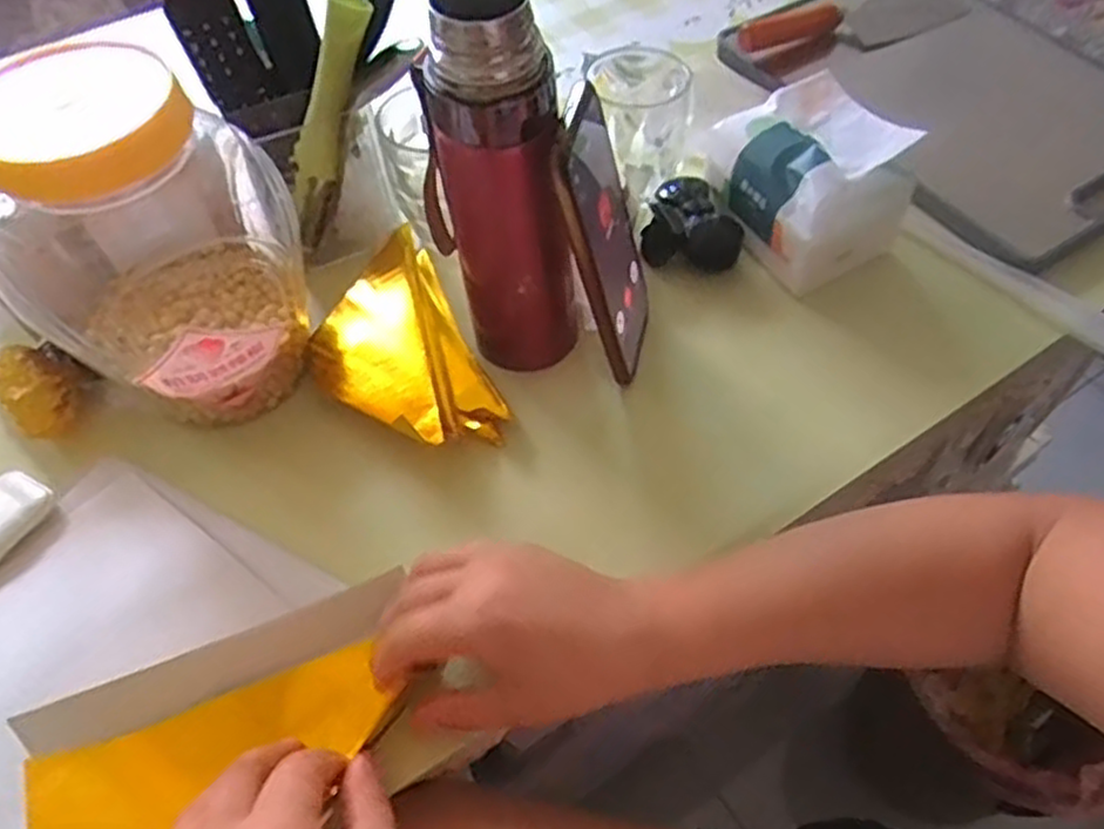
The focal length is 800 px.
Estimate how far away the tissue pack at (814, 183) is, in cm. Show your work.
Opposite edges: (745, 230), (926, 132)
True span ≈ 14.4 cm
Apparent span = sqrt((926 - 745)^2 + (230 - 132)^2) = 206 px
Depth = focal length * true span / apparent span = 800 * 14.4 / 206 = 55.9 cm
